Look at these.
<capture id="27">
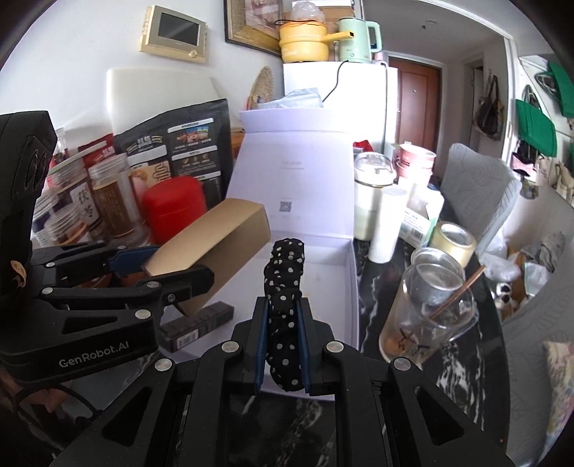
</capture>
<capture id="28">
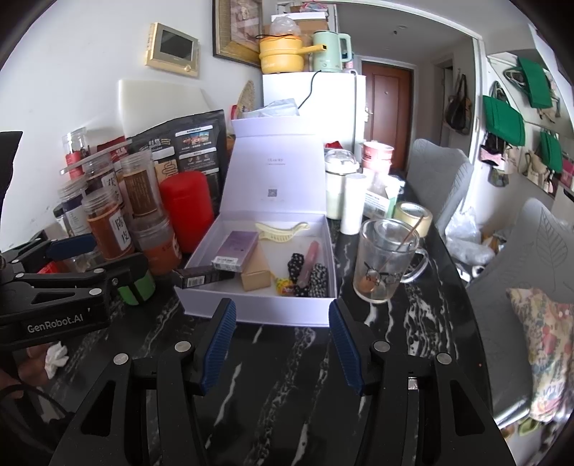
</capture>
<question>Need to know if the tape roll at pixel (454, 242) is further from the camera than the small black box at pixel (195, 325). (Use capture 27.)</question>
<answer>yes</answer>
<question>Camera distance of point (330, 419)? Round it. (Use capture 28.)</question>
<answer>7 inches</answer>
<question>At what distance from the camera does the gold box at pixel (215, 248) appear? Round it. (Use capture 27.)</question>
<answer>6 inches</answer>
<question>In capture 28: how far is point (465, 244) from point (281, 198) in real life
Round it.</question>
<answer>70 inches</answer>
